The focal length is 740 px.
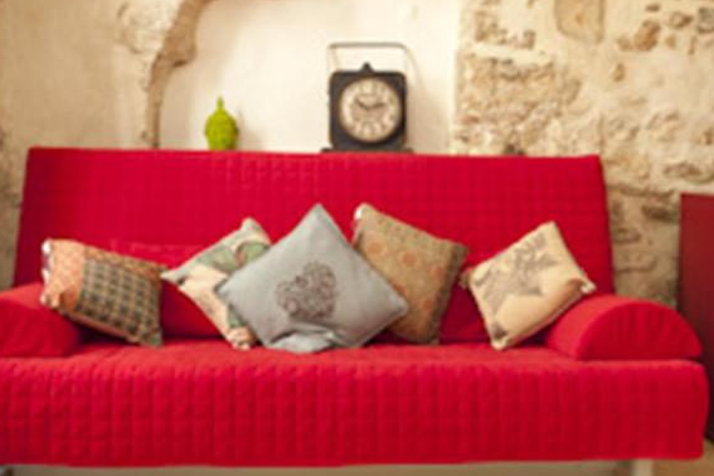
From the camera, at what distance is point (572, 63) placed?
2943 mm

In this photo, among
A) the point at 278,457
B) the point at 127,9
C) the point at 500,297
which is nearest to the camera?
the point at 278,457

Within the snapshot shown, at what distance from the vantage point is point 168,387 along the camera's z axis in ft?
6.54

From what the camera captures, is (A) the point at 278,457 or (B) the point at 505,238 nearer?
(A) the point at 278,457

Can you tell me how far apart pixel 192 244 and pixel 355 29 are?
1116mm

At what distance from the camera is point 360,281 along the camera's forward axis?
2.31 m

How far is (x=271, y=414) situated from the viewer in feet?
6.60

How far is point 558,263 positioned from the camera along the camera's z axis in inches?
94.3

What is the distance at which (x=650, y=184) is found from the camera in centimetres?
300

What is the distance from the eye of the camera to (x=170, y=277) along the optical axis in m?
2.40

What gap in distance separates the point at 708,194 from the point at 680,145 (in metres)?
0.34

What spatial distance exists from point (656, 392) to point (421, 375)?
646mm

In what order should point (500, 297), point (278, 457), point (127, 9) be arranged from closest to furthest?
point (278, 457)
point (500, 297)
point (127, 9)

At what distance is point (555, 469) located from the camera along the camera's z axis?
7.23 ft

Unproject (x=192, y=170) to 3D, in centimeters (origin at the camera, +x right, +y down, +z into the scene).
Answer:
(-60, -25, 269)

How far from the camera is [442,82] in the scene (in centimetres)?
304

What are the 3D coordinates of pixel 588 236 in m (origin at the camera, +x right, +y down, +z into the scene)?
(0.85, -0.01, 2.73)

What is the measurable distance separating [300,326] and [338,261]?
238 mm

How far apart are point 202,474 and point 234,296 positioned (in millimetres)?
520

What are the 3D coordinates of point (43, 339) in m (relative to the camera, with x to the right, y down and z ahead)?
(-0.87, 0.28, 2.06)

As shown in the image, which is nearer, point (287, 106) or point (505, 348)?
point (505, 348)

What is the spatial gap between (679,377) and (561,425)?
13.9 inches
